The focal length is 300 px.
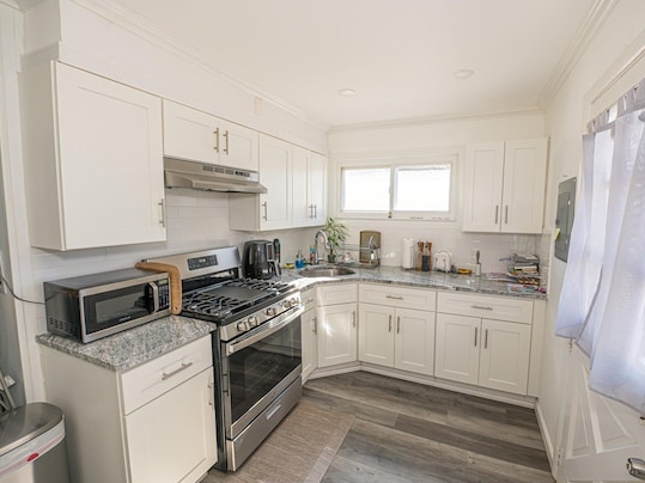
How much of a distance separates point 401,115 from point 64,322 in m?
3.08

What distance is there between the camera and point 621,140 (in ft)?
3.13

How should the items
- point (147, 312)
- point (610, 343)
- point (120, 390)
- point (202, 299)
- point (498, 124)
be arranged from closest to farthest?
point (610, 343), point (120, 390), point (147, 312), point (202, 299), point (498, 124)

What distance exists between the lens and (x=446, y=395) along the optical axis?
2563mm

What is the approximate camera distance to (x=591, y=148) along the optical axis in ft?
4.33

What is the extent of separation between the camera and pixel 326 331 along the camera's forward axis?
285 centimetres

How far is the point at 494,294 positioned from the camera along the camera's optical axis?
92.3 inches

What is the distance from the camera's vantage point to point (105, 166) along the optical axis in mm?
1628

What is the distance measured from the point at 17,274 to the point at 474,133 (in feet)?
11.6

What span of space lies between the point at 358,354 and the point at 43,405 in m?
2.23

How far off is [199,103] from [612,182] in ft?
7.41

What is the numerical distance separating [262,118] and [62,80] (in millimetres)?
1396

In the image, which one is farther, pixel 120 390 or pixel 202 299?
pixel 202 299

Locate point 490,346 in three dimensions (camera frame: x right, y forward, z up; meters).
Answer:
(1.41, 2.41, -0.88)

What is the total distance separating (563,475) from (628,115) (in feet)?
6.03

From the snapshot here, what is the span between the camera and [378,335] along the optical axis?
286cm

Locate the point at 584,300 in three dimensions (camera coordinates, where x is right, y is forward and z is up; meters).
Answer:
(1.22, 1.30, -0.27)

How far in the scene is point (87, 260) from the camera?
71.8 inches

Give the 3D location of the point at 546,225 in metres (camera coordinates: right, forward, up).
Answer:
(1.88, 2.36, 0.14)

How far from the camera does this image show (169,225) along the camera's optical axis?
2.26m

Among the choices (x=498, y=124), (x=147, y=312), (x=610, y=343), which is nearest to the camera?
(x=610, y=343)

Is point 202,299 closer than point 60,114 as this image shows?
No

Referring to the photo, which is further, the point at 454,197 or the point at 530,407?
the point at 454,197
